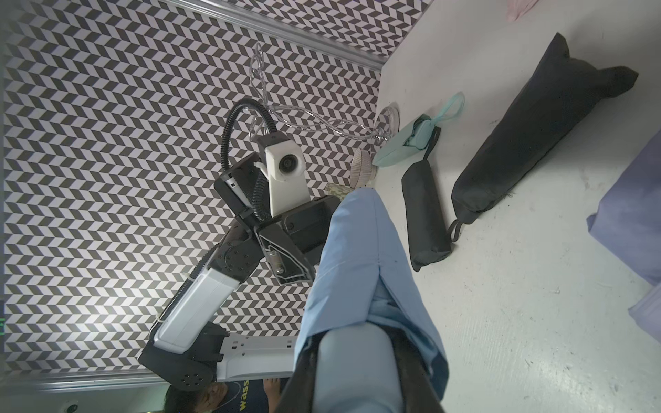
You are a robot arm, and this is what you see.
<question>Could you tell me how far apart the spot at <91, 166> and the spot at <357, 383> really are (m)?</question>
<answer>~0.866m</answer>
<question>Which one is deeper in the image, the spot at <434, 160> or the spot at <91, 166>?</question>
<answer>the spot at <91, 166></answer>
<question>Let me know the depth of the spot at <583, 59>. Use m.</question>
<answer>~0.215m</answer>
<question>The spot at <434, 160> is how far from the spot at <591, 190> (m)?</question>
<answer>~0.232m</answer>
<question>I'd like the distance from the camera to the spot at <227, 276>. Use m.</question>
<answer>~0.346m</answer>
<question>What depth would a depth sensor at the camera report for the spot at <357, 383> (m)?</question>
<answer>~0.064m</answer>
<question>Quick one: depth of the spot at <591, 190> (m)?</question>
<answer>~0.194m</answer>
